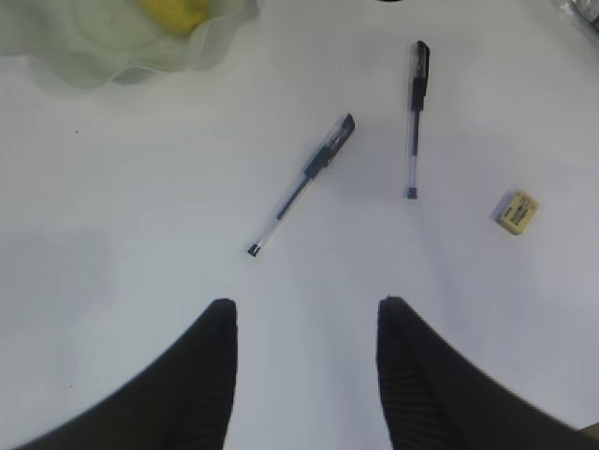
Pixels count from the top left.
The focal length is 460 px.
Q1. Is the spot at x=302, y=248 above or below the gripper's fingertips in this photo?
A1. above

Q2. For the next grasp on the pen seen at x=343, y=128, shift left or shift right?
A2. right

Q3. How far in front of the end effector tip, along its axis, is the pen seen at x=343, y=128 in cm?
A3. 30.3

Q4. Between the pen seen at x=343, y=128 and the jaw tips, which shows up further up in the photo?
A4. the pen seen at x=343, y=128

